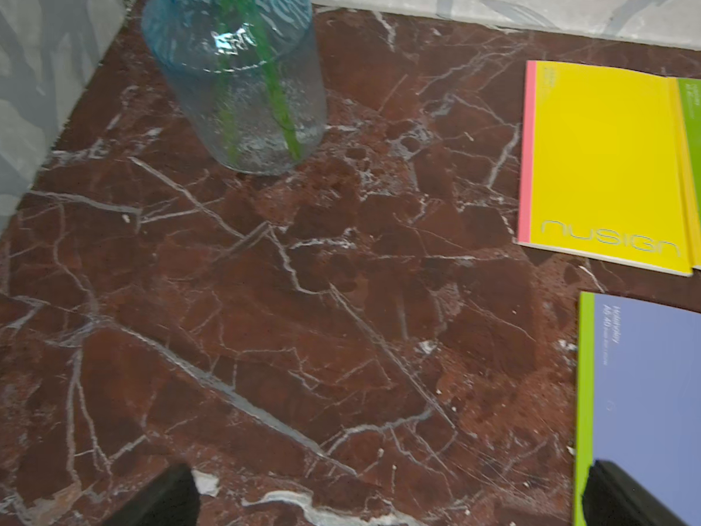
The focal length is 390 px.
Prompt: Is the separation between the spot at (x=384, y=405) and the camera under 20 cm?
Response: nope

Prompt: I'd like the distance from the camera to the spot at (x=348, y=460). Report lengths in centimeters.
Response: 27.7 cm

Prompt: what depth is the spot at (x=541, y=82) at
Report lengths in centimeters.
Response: 39.6 cm

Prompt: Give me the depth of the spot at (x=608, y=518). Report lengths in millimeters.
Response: 80 mm

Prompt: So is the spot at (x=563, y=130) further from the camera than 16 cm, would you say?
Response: yep

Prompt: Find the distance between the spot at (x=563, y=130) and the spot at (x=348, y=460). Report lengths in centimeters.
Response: 34.3 cm

